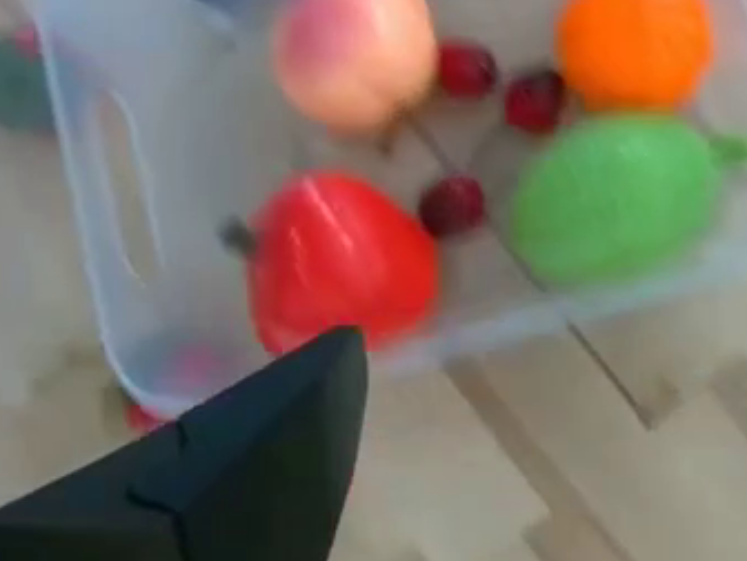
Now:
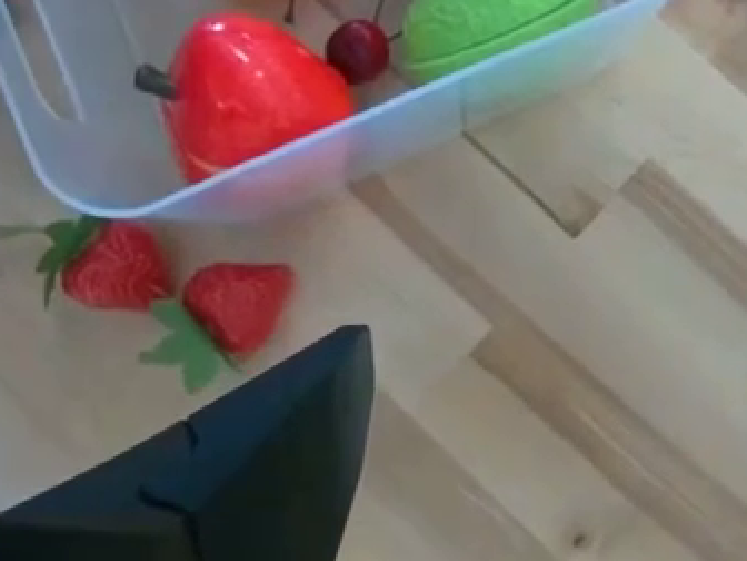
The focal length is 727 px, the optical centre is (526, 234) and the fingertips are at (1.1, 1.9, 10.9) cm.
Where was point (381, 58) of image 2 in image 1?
[475, 215]
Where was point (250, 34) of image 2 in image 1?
[340, 198]
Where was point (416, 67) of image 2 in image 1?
[512, 242]
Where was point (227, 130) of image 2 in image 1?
[306, 300]
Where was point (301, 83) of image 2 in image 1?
[387, 251]
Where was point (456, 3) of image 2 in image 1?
[564, 186]
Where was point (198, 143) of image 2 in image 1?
[277, 308]
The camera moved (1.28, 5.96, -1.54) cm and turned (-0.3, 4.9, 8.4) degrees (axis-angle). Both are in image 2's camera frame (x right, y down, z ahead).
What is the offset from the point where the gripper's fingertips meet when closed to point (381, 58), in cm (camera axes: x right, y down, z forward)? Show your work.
Match in image 1: (475, 215)
Lens distortion: small
Corrected for the turn = (475, 215) rotated by (0.3, -4.9, -8.4) degrees = (410, 223)
Shift in y = 223 - 58 = 165 px
Pixels from centre = 223 - 234 = -11 px
Depth = (focal length * move down - pixels from centre * move ahead) / shift = (727 * 5.96 - (-11) * (-1.54)) / 165 = (4332.92 - 16.94) / 165 = 4315.98 / 165 = 26.2 cm
Right of the camera = (x - centre x) * depth / focal length = (381 - 526) * 26.2 / 727 = -5.2 cm
Down from the camera = (y - centre y) * depth / focal length = (58 - 234) * 26.2 / 727 = -6.3 cm
Offset = (right, down, depth) - fingertips = (-5.2, -6.3, 26.2) - (1.1, 1.9, 10.9) = (-6.3, -8.2, 15.3) cm
Would closing now pinch that exact spot? no
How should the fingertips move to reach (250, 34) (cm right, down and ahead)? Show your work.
Match in image 1: (340, 198)
Lens distortion: small
Corrected for the turn = (340, 198) rotated by (0.3, -4.9, -8.4) degrees = (269, 226)
Shift in y = 226 - 34 = 192 px
Pixels from centre = 226 - 234 = -8 px
Depth = (focal length * move down - pixels from centre * move ahead) / shift = (727 * 5.96 - (-8) * (-1.54)) / 192 = (4332.92 - 12.32) / 192 = 4320.6 / 192 = 22.5 cm
Right of the camera = (x - centre x) * depth / focal length = (250 - 526) * 22.5 / 727 = -8.5 cm
Down from the camera = (y - centre y) * depth / focal length = (34 - 234) * 22.5 / 727 = -6.2 cm
Offset = (right, down, depth) - fingertips = (-8.5, -6.2, 22.5) - (1.1, 1.9, 10.9) = (-9.6, -8.1, 11.6) cm
Would closing now pinch that exact spot? no
